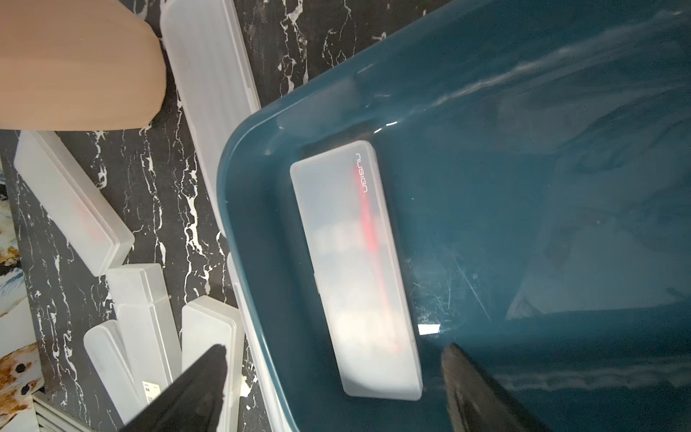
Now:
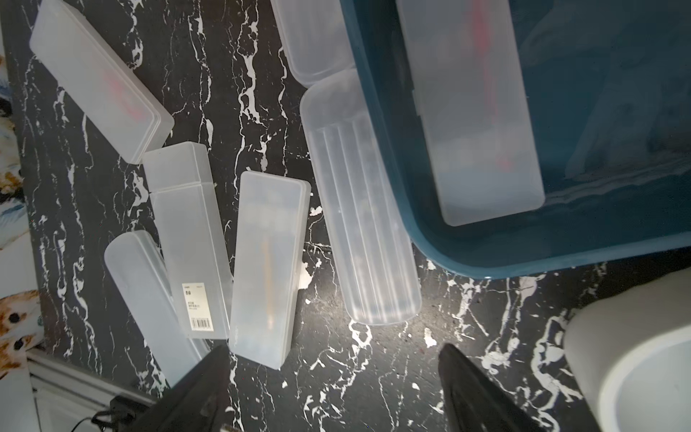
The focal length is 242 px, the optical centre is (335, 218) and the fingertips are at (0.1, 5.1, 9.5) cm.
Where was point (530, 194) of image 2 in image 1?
[408, 386]
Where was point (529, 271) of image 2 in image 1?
out of view
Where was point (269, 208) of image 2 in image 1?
[206, 338]
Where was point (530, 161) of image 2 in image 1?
[407, 352]
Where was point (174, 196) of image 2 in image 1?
[132, 310]
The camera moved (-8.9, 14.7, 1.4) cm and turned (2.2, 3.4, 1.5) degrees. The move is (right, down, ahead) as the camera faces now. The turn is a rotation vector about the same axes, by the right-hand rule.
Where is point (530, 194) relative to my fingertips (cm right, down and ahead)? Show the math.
In image 1: (408, 386)
Lens distortion: small
Corrected for the turn = (408, 386) rotated by (-2.2, -3.4, -1.5) degrees = (399, 395)
Disparity in y = 395 − 194 = 201 px
Pixels from centre = 395 − 218 = 177 px
Depth = (focal length × move down − pixels from centre × move ahead) / disparity = (242 × 14.7 − 177 × 1.4) / 201 = (3557.4 − 247.8) / 201 = 3309.6 / 201 = 16.5 cm
Right of the camera ≈ 13.4 cm
Down from the camera ≈ -1.5 cm
Offset = (right, down, depth) − fingertips = (13.4, -1.5, 16.5) − (0.1, 5.1, 9.5) = (13.3, -6.6, 7.0) cm
Between the fingers? no
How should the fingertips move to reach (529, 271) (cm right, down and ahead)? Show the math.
In image 1: out of view, so can't triangulate
Depth ≈ 14.3 cm
Right of the camera = (x − centre x) × depth / focal length = (529 − 335) × 14.3 / 242 = 11.5 cm
Down from the camera = (y − centre y) × depth / focal length = (271 − 218) × 14.3 / 242 = 3.1 cm
Offset = (right, down, depth) − fingertips = (11.5, 3.1, 14.3) − (0.1, 5.1, 9.5) = (11.4, -2.0, 4.8) cm
Between the fingers? no
